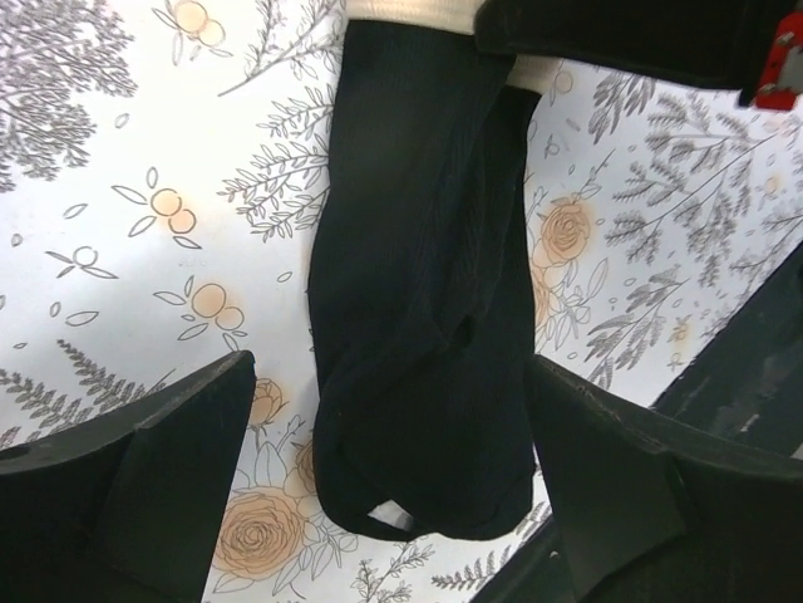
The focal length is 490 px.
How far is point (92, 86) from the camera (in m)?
0.154
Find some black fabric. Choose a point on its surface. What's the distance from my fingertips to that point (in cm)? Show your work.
Where the fingertips would meet: at (387, 365), depth ~ 14.9 cm
Black fabric: at (422, 313), depth ~ 16.1 cm
Ahead = object depth - fingertip depth = 16.1 - 14.9 = 1.2 cm
Right of the fingertips ~ 1.1 cm
Down from the fingertips ~ -1.6 cm
Straight-line distance = sqrt(ahead**2 + right**2 + down**2) = sqrt(1.2**2 + 1.1**2 + (-1.6)**2) = 2.3 cm
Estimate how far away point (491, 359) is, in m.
0.202
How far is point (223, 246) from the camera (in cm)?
17.6
